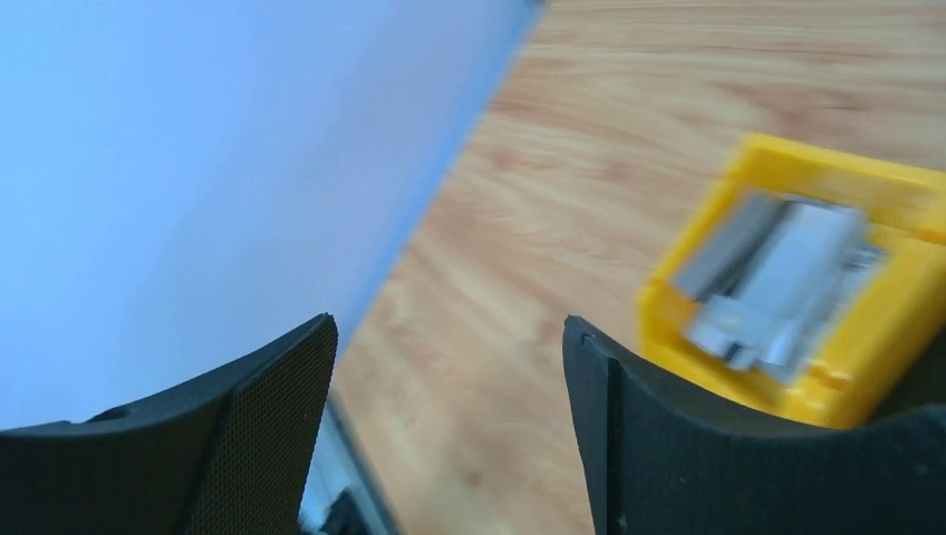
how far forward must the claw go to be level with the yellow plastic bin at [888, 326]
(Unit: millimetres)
50 millimetres or so.

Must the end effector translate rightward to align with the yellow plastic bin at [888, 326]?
yes

